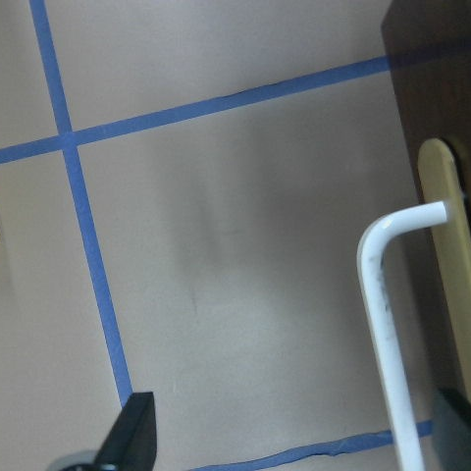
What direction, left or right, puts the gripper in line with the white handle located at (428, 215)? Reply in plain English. In this image, the white handle located at (428, 215) sits on the gripper's right.
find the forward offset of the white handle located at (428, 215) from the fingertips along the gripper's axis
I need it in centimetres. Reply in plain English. Along where the gripper points, the separation between its tips and the white handle located at (428, 215) is 2.9 cm.
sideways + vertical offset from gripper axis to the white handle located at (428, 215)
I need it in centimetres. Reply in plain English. The in-plane displacement from the gripper axis to the white handle located at (428, 215) amounts to 5.6 cm right and 6.3 cm up.
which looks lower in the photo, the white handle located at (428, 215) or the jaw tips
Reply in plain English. The jaw tips are lower in the photo.
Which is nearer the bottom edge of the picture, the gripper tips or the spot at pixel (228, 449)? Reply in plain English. The spot at pixel (228, 449) is nearer the bottom of the picture than the gripper tips.
